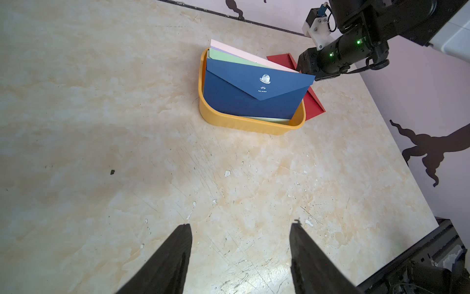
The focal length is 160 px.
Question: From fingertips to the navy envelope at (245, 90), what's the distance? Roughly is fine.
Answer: about 10 inches

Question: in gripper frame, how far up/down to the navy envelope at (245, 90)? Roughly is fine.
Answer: up by 1 inch

